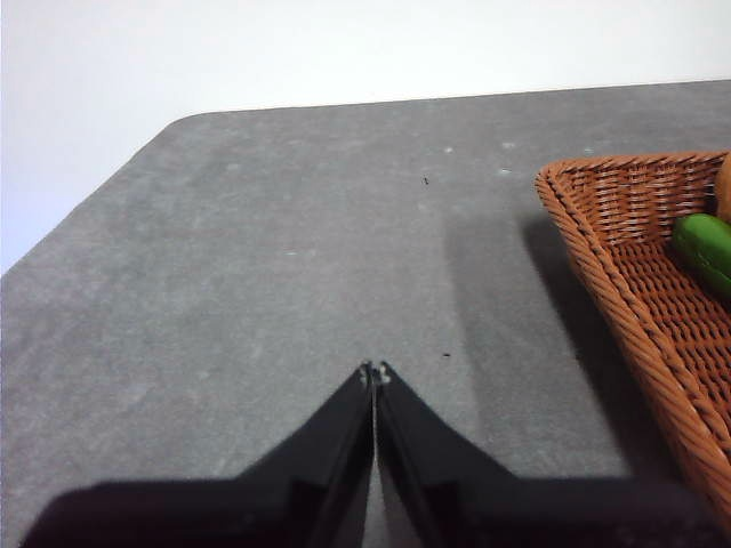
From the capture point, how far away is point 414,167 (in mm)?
527

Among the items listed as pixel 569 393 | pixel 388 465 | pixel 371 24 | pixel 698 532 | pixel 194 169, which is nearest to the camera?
pixel 698 532

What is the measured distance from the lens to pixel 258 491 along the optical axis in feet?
0.181

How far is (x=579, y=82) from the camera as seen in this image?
705 mm

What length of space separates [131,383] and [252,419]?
81mm

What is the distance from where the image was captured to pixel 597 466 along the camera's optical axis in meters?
0.233

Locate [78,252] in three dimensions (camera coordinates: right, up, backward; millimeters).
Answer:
(-242, 18, -427)

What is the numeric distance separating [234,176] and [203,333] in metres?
0.255

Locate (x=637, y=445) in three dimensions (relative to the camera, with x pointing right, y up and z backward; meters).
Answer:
(0.122, -0.079, -0.240)

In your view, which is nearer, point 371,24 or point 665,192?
point 665,192

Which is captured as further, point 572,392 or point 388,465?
point 572,392

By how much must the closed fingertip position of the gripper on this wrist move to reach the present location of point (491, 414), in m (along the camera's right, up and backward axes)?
(0.059, -0.044, -0.128)

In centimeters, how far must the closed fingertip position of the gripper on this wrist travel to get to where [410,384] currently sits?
15.3

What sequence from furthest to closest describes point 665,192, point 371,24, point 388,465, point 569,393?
point 371,24 > point 665,192 > point 569,393 > point 388,465

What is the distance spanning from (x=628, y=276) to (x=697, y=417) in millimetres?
174

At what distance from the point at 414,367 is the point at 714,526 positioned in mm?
242

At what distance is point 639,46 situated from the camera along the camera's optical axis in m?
0.677

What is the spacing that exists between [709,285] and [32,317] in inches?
17.08

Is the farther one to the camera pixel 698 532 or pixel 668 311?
pixel 668 311

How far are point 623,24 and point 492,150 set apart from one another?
29.0 centimetres

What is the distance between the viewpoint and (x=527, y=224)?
0.414 metres

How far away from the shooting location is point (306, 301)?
1.147 ft

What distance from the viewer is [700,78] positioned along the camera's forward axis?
0.701 metres

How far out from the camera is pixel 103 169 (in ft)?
2.538

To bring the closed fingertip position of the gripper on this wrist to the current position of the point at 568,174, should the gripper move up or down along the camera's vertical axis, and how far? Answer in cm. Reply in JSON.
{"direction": "up", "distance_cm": 9.6}

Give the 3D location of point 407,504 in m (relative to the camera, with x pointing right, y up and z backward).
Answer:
(0.006, -0.038, -0.087)

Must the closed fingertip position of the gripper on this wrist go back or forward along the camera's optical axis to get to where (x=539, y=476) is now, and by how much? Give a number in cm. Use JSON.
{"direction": "forward", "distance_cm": 9.8}
